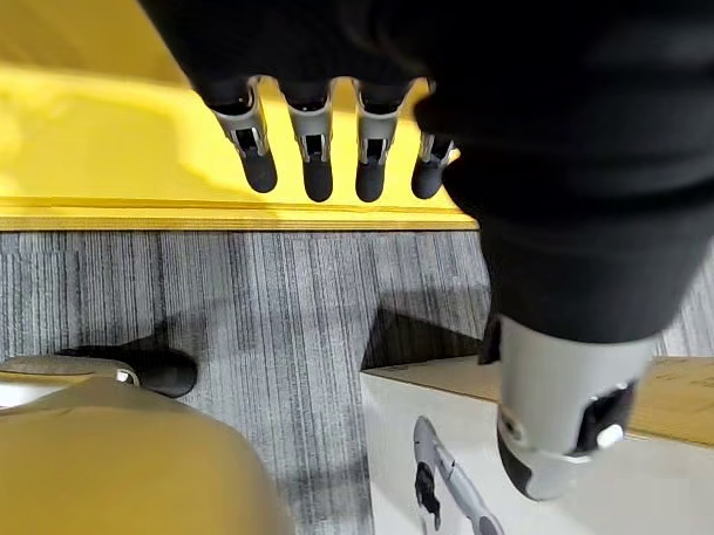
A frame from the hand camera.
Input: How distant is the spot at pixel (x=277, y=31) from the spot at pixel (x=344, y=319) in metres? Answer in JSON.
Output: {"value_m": 0.60}
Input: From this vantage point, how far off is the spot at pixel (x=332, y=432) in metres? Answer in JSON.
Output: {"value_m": 0.60}
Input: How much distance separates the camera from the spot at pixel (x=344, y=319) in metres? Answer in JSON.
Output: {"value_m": 0.65}
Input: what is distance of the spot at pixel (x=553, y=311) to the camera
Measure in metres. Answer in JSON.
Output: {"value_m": 0.07}
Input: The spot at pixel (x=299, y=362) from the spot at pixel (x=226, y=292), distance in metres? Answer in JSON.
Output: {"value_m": 0.17}
